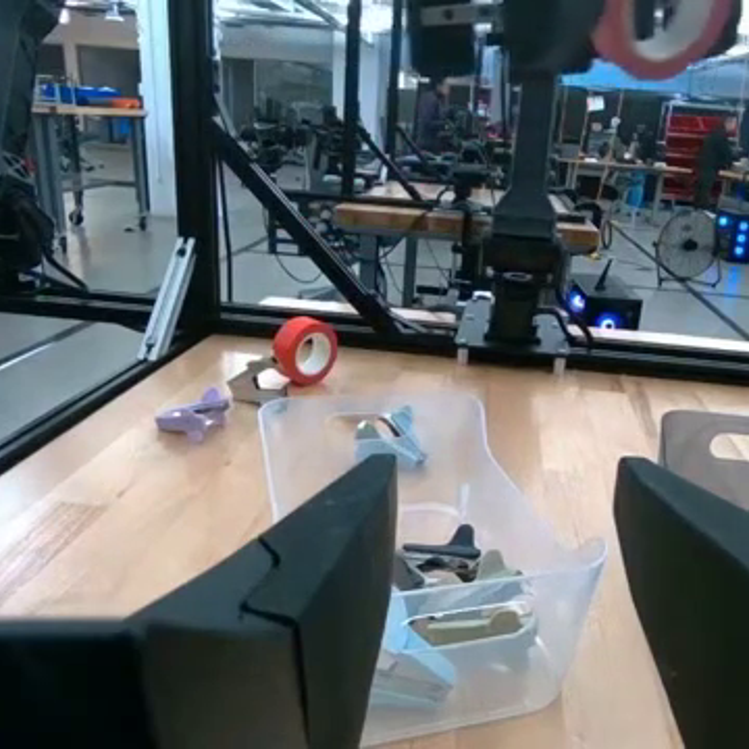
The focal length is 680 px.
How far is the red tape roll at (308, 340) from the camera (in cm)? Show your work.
Real span ≈ 6.3 cm
Edge pixels: (273, 351), (336, 351)
Apparent span = 336 - 273 = 63 px
Distance = focal length × real span / apparent span = 680 × 6.3 / 63 = 68.0 cm
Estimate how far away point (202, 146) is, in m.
0.728
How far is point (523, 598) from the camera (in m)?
0.274
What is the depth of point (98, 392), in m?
0.599
